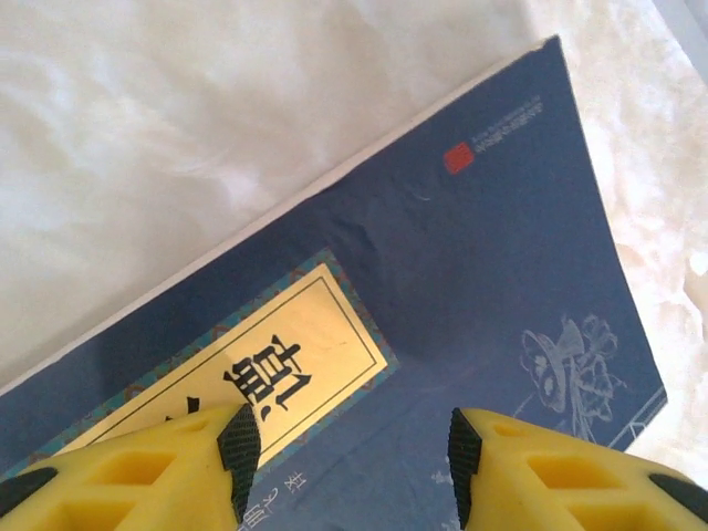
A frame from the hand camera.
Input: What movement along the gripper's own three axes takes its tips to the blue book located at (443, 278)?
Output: Right: 0.9 inches, up: 0.8 inches, forward: 1.2 inches
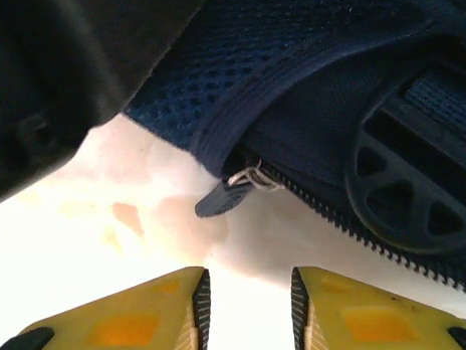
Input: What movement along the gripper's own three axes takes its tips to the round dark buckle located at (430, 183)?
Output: Right: 1.3 inches, up: 1.3 inches, back: 0.3 inches
